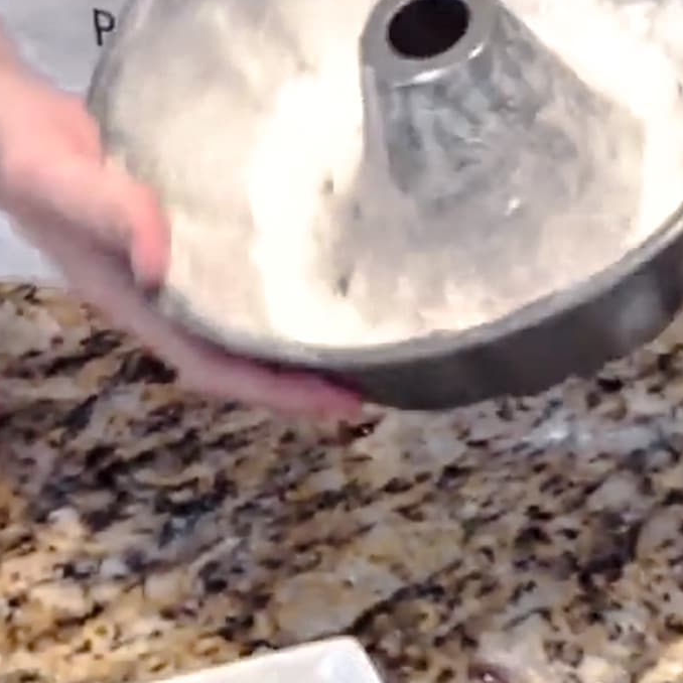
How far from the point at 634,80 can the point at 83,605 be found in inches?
9.1

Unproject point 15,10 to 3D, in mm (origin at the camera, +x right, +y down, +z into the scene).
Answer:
(-138, -140, 804)

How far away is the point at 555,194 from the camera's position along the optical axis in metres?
0.54

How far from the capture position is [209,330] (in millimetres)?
498

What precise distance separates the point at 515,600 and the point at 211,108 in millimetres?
176

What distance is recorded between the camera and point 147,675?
0.57 meters

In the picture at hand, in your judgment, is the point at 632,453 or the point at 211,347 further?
the point at 632,453

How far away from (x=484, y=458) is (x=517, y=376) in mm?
158

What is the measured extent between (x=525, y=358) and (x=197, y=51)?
0.17m

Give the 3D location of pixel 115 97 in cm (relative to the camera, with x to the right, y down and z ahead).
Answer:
(-7, -7, 56)

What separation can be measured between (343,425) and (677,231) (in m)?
0.22

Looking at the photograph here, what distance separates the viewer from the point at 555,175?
0.54 m

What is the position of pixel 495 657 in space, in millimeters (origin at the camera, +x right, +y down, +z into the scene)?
(45, 92, 564)

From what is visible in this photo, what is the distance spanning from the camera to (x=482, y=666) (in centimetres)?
56

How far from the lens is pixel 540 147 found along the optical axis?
0.53m

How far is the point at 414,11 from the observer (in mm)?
538

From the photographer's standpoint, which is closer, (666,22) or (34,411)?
(666,22)

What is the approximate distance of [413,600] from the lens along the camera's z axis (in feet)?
1.92

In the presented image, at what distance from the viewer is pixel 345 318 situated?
541 millimetres

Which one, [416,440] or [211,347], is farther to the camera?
[416,440]

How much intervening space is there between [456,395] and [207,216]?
0.11 meters
